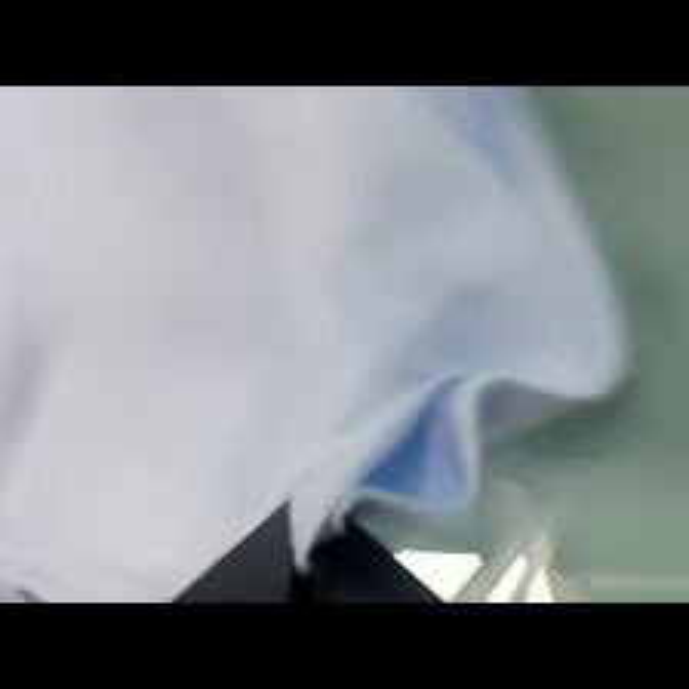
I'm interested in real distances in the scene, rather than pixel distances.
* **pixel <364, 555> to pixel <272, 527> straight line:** 2.9 centimetres
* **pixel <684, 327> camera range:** 15.4 centimetres
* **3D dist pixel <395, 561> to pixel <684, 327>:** 8.1 centimetres
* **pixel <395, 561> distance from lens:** 15.1 centimetres
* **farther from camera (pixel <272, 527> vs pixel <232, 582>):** Pixel <272, 527>
